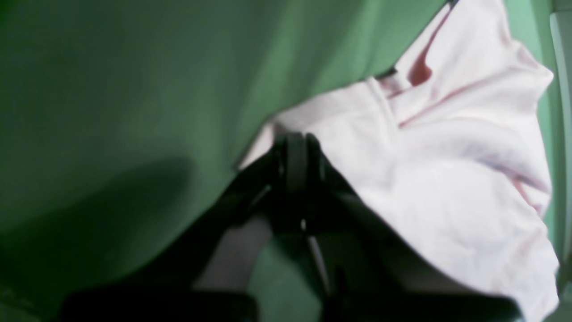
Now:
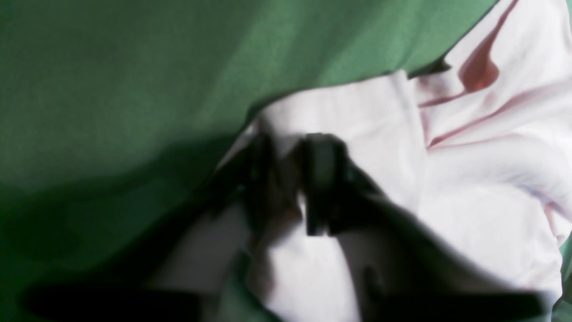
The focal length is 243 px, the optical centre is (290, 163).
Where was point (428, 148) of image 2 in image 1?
[399, 129]
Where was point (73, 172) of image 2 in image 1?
[174, 150]
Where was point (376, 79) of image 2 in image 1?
[356, 84]
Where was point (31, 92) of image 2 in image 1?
[154, 101]
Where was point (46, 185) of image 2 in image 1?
[159, 158]
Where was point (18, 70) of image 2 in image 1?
[148, 88]
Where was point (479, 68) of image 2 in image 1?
[425, 72]
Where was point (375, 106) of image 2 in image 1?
[357, 101]
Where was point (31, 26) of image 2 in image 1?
[155, 64]
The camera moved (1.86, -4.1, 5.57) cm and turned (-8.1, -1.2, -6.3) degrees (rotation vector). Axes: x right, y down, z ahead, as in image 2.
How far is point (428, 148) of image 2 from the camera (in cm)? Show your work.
In image 1: (399, 129)
Lens distortion: small
Corrected for the turn = (399, 129) rotated by (8.1, 1.2, 6.3) degrees = (413, 106)
Disparity in y = 106 - 148 = -42 px
Pixels from centre = 106 - 163 = -57 px
Depth = (focal length * move down - pixels from centre * move ahead) / disparity = (243 * (-4.1) - (-57) * 5.57) / (-42) = (-996.3 - (-317.49)) / (-42) = -678.81 / (-42) = 16.2 cm
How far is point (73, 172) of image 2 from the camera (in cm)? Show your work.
In image 1: (174, 150)
Lens distortion: small
Corrected for the turn = (174, 150) rotated by (8.1, 1.2, 6.3) degrees = (182, 103)
Disparity in x = 182 - 73 = 109 px
Pixels from centre = 182 - 290 = -108 px
Depth = (focal length * move right - pixels from centre * move ahead) / disparity = (243 * 1.86 - (-108) * 5.57) / 109 = (451.98 - (-601.56)) / 109 = 1053.54 / 109 = 9.7 cm
